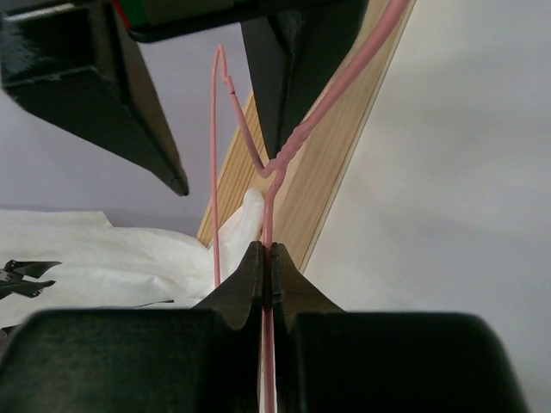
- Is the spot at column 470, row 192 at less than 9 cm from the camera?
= No
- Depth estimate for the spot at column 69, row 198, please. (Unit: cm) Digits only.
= 54.0
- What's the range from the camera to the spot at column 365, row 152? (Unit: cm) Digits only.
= 31.1
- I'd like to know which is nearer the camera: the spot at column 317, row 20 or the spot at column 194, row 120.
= spot at column 317, row 20
